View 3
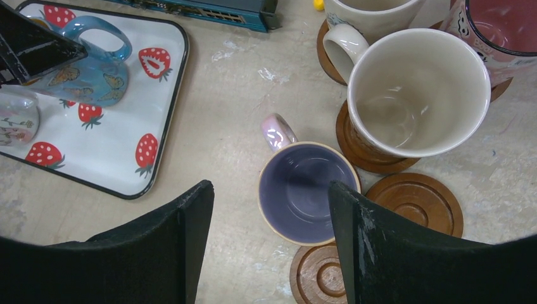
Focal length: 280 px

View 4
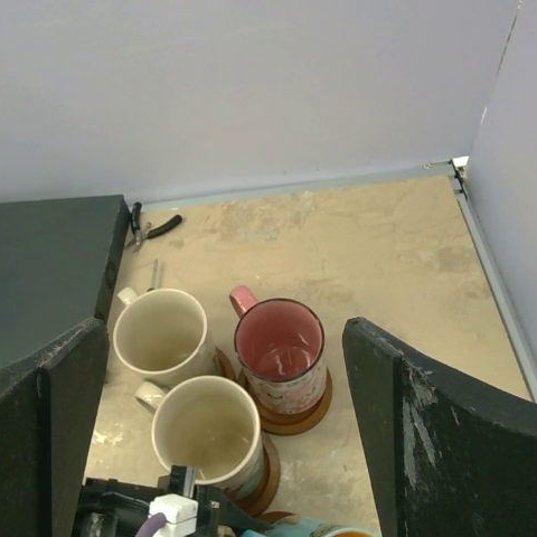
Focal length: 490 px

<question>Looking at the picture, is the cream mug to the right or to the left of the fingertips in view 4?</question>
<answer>left</answer>
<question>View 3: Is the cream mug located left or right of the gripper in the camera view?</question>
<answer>right</answer>
